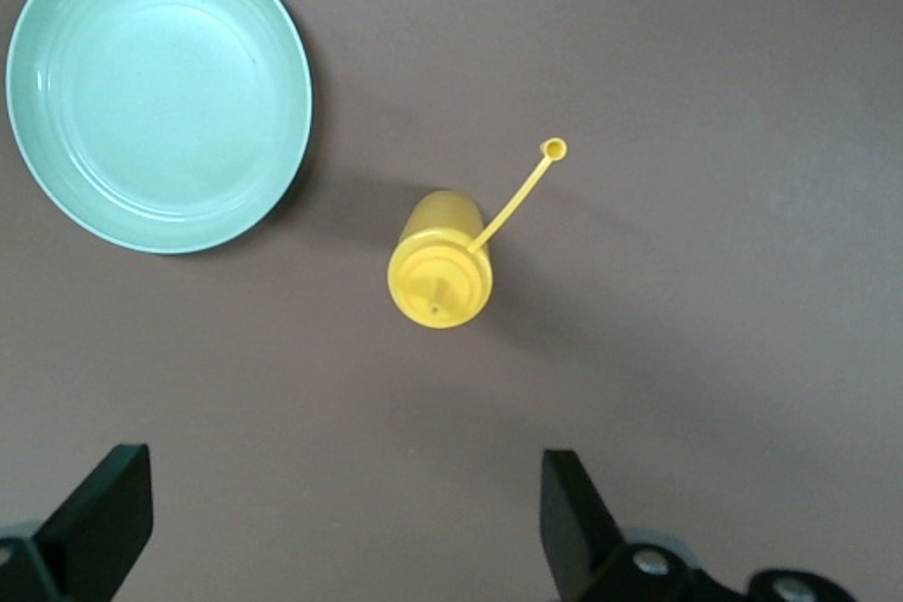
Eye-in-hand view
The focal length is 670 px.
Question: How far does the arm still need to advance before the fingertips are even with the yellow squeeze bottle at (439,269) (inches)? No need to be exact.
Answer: Approximately 5 in.

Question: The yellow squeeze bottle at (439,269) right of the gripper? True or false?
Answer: True

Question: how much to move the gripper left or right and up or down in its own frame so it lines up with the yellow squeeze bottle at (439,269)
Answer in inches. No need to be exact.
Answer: Right: 1 in, up: 1 in.

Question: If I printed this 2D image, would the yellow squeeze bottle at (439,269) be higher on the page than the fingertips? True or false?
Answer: True.

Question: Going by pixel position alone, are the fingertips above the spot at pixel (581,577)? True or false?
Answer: True.

